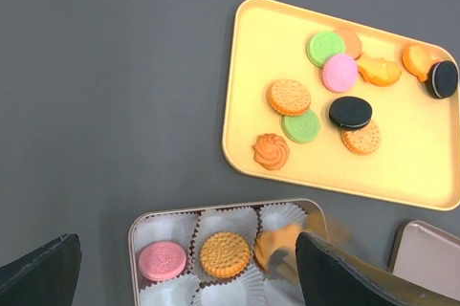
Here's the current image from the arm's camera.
### Say right or left: where are the gripper jaws relative to the green cookie at column 301, row 127 in the photo?
left

### Is the pink cookie at column 339, row 74 on the right-hand or left-hand side of the yellow tray at column 416, row 167 in this picture?
left

### From the pink cookie at column 339, row 74, which vertical direction in the image leads to the yellow tray at column 416, row 167? Say up or down.
down

### Relative to where the pink cookie at column 339, row 74 is in the frame, is the green cookie at column 301, row 127 up or down?
down

